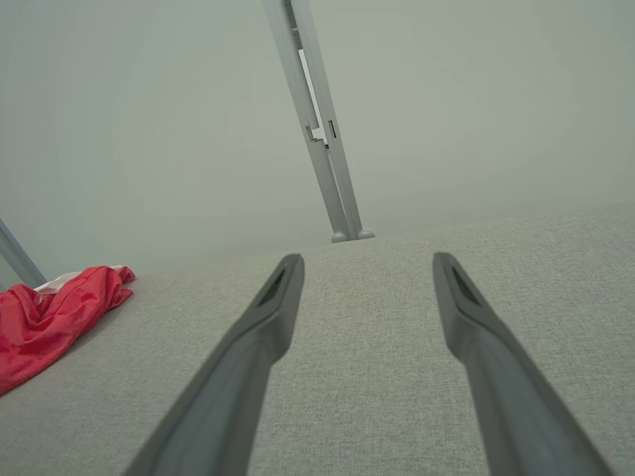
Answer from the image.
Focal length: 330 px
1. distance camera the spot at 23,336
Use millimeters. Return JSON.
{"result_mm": 406}
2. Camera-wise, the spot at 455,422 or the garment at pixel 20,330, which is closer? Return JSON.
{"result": "spot at 455,422"}
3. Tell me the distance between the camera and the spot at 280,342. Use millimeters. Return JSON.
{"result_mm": 86}
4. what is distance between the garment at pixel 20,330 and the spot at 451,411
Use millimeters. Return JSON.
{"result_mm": 474}
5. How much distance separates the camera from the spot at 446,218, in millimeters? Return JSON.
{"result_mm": 712}
